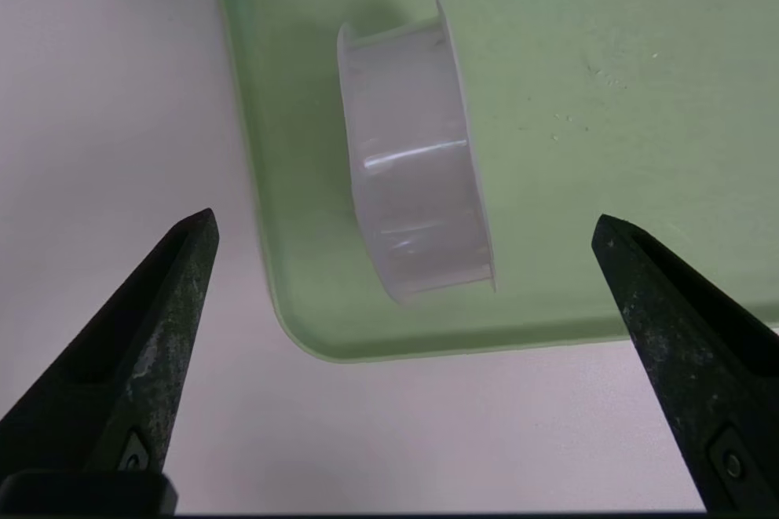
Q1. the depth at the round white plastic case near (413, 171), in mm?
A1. about 140 mm

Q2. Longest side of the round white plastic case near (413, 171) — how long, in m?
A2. about 0.080 m

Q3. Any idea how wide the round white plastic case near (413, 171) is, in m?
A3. about 0.033 m

